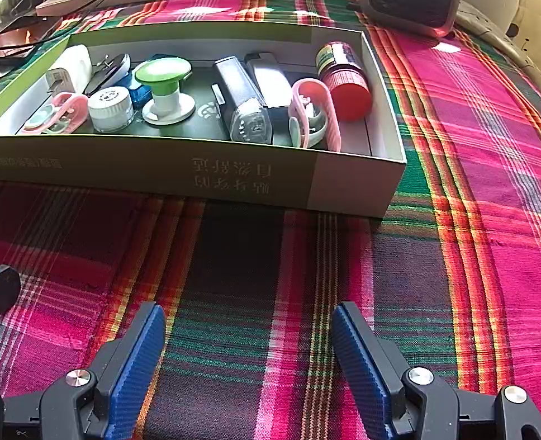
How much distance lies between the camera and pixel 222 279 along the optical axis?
13.5 cm

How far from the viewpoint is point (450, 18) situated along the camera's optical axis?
30.6 centimetres

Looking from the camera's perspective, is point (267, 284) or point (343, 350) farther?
point (267, 284)

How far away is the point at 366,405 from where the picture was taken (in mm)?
79

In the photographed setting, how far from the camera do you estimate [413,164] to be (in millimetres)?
183

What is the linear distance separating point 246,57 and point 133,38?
3.69 inches

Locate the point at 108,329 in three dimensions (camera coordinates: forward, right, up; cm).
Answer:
(11.7, -6.2, -4.2)

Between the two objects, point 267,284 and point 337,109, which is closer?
point 267,284

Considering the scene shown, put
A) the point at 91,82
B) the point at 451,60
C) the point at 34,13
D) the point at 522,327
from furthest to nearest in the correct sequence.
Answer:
1. the point at 34,13
2. the point at 451,60
3. the point at 91,82
4. the point at 522,327

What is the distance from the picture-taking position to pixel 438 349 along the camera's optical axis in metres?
0.12

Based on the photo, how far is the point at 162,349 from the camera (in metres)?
0.12

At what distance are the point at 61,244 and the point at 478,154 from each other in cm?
24.8

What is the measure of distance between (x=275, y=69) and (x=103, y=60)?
0.490 feet

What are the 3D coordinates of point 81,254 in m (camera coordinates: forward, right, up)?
(0.137, -0.084, -0.016)

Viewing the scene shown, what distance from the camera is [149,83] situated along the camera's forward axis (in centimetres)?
17.1

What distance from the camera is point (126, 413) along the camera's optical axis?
70 mm

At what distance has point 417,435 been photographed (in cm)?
5.7

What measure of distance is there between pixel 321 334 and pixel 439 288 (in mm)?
57

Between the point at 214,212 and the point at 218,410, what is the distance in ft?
0.28

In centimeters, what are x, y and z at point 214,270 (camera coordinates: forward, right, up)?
(13.7, -2.3, -2.1)

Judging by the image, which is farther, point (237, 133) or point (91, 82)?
point (91, 82)

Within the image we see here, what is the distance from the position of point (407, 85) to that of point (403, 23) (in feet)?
0.51

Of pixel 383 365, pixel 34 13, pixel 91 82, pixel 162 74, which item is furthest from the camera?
pixel 34 13
